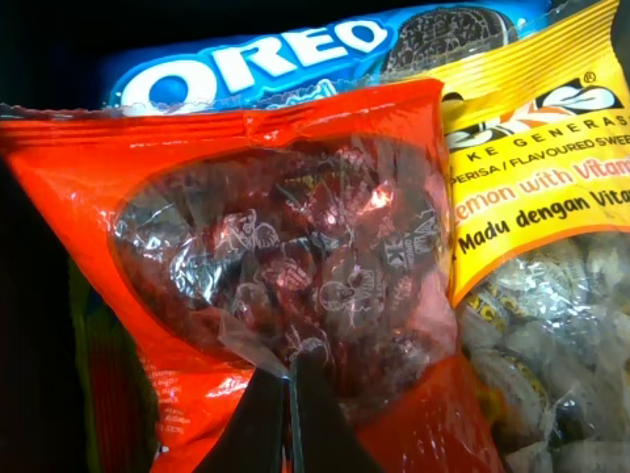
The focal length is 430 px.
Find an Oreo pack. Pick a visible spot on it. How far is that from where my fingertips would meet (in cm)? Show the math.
Where the fingertips would meet: pixel (280, 391), depth ≈ 9.5 cm
Oreo pack: pixel (272, 71), depth ≈ 12.5 cm
Forward = object depth − fingertip depth = 12.5 − 9.5 = 3.0 cm
Right of the fingertips ≈ -0.2 cm
Down from the fingertips ≈ -8.3 cm
Straight-line distance = √(forward² + right² + down²) = √(3.0² + (-0.2)² + (-8.3)²) = 8.8 cm
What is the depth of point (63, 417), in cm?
10.4
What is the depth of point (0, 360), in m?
0.084
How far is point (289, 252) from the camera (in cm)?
9.3
